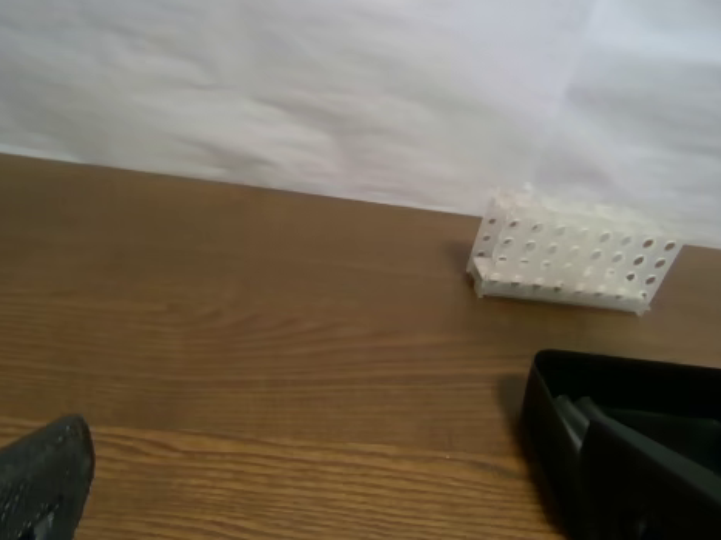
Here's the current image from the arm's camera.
would 100 millimetres of forward travel leave the gripper short of the perforated white block at 570,253

yes

Which way is the perforated white block at 570,253 from the gripper, left or right?

Looks like right.

